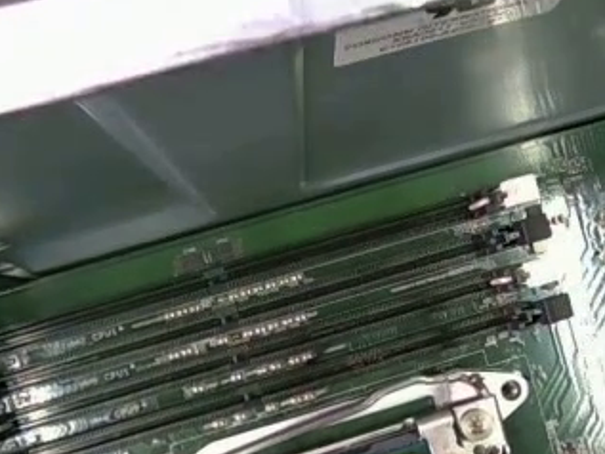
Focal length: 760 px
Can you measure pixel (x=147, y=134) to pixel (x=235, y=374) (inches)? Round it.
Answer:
Around 4 inches
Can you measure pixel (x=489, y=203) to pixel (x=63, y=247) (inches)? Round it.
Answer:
Around 4 inches
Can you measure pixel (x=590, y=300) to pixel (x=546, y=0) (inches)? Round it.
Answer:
Around 5 inches
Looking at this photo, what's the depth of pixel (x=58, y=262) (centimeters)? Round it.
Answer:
Around 20 centimeters
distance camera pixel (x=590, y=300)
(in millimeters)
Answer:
Around 200 millimeters
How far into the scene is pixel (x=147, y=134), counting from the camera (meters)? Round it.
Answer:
Around 0.11 meters
